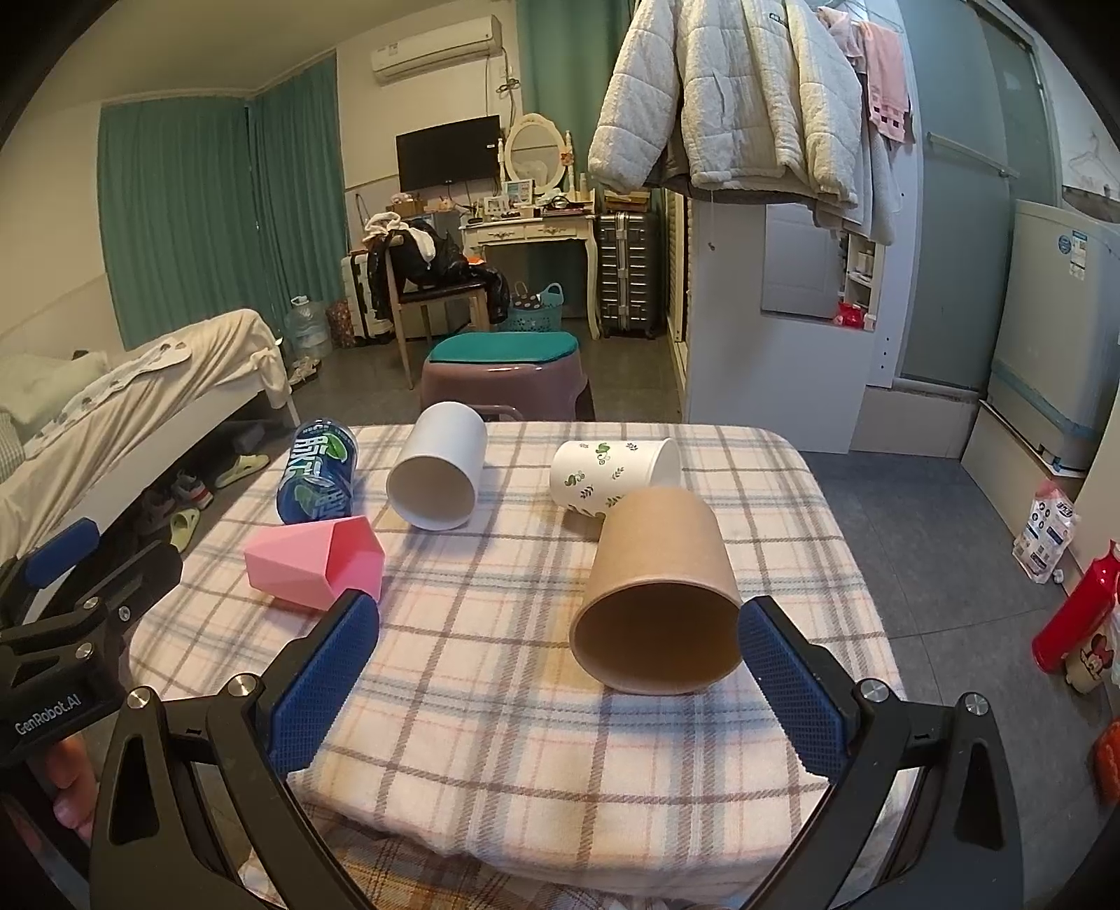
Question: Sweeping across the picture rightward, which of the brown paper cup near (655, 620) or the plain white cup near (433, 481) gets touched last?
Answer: the brown paper cup

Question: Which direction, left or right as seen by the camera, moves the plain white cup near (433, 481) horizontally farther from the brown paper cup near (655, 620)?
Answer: left

